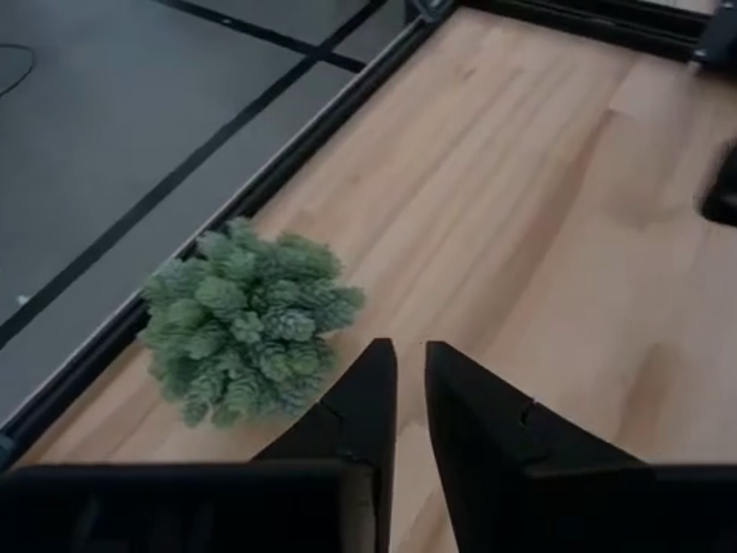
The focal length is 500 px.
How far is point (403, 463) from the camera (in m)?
0.374
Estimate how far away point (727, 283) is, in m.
0.427
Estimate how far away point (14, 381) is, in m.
1.421
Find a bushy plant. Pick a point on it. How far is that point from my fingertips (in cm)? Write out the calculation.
Where the fingertips would meet: at (410, 368), depth ~ 11.0 cm
Bushy plant: at (249, 300), depth ~ 32.1 cm
Forward = object depth - fingertip depth = 32.1 - 11.0 = 21.1 cm
Right of the fingertips ~ -8.4 cm
Down from the fingertips ~ -0.7 cm
Straight-line distance = sqrt(forward**2 + right**2 + down**2) = sqrt(21.1**2 + (-8.4)**2 + (-0.7)**2) = 22.7 cm
